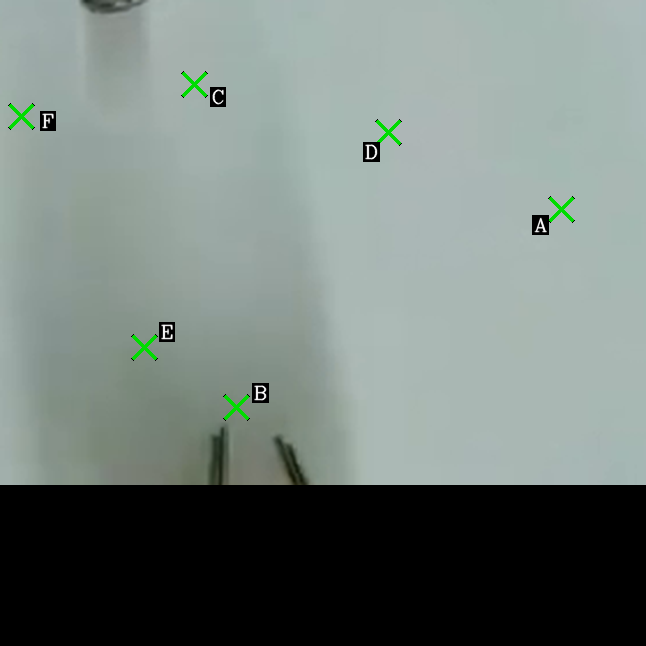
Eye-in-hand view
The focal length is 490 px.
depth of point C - 14.1cm
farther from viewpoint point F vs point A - point A
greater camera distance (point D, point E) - point D
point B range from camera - 11.9cm
